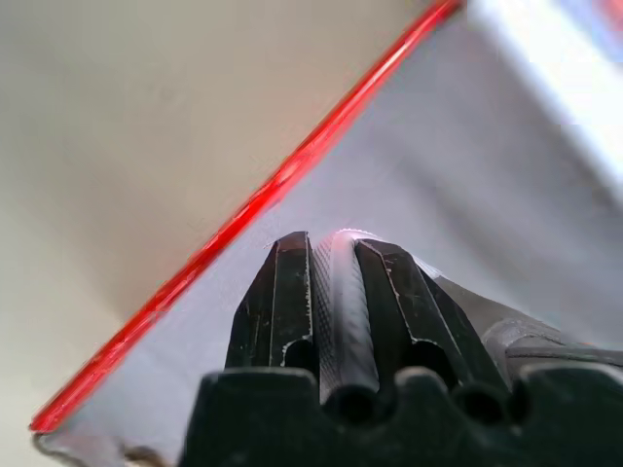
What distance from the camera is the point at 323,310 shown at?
0.075 meters

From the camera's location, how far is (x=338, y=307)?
75 millimetres

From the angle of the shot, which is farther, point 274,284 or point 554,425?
point 274,284

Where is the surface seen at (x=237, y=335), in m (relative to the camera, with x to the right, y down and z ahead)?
(-0.012, 0.018, 0.068)

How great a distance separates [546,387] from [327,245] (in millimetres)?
53

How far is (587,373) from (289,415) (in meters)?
0.044

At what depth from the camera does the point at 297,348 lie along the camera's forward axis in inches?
2.44

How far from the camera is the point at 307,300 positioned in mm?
68

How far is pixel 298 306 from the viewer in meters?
0.067

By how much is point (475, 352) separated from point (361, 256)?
0.099 feet

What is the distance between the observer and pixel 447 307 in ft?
0.228

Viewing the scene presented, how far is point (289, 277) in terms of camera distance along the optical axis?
74 mm

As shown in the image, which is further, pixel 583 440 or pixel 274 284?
pixel 274 284

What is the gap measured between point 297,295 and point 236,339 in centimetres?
1.3

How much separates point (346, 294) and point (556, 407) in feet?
0.125

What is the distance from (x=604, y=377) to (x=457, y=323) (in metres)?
0.021

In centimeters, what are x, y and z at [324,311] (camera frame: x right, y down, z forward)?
(0.4, 1.5, 7.5)

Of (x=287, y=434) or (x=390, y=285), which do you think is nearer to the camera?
(x=287, y=434)

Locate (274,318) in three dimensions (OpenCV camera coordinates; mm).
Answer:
(-5, 15, 66)

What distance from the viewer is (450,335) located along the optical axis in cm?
6.4

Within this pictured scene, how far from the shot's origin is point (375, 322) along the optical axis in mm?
69
